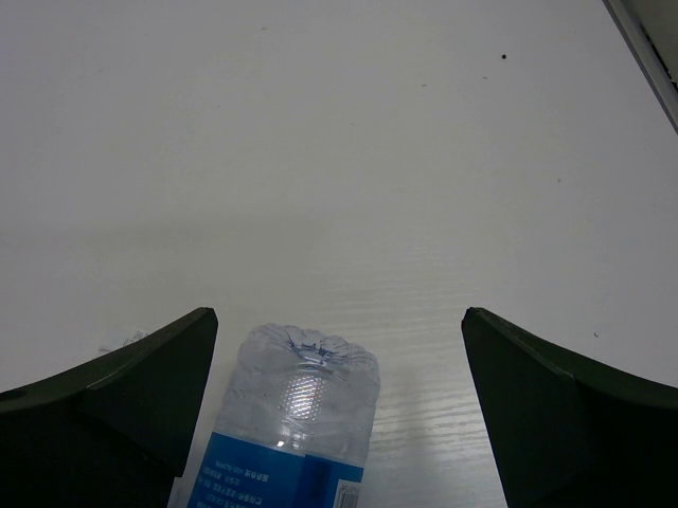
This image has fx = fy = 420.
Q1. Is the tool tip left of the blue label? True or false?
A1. false

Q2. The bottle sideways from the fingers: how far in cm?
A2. 1.8 centimeters left

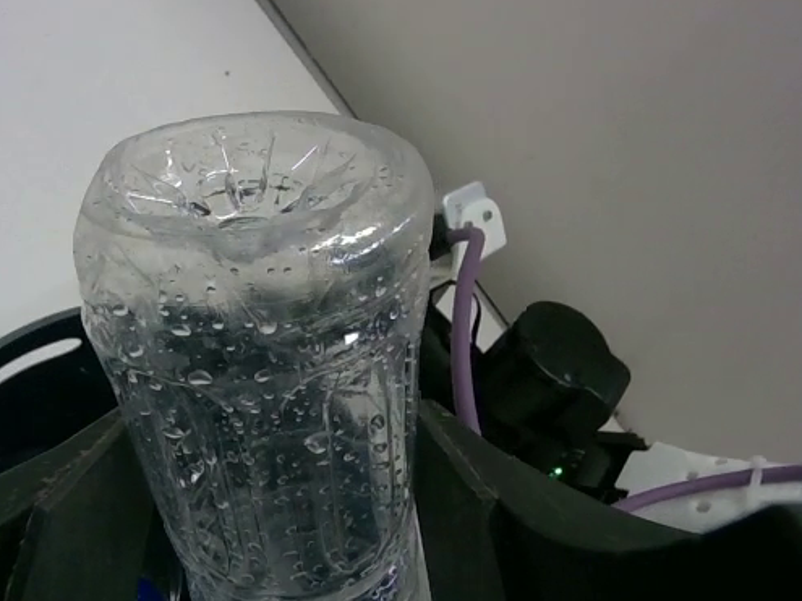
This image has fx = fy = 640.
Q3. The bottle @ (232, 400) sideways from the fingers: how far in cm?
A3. 0.7 centimeters left

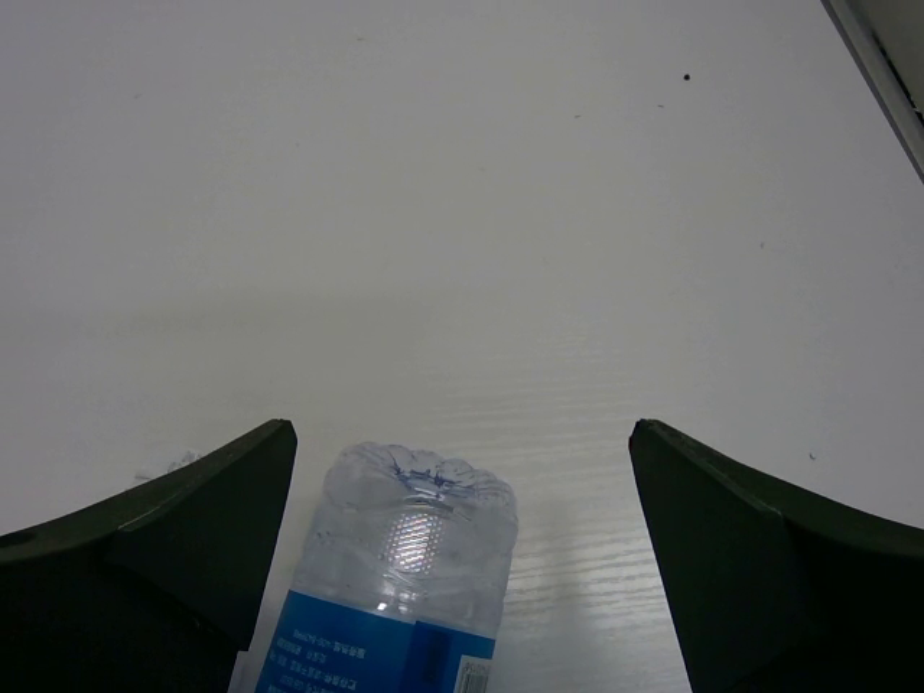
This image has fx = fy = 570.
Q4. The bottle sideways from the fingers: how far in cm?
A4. 1.8 centimeters left

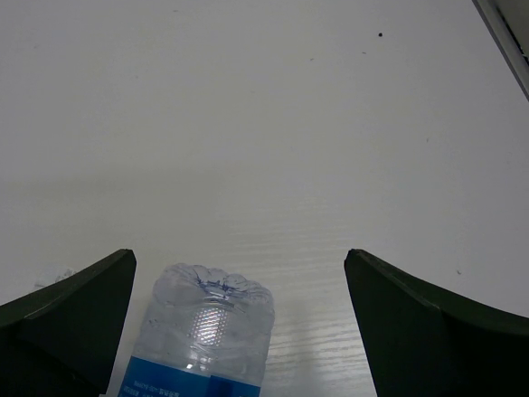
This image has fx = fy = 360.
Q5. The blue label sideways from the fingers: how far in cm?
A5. 3.2 centimeters left

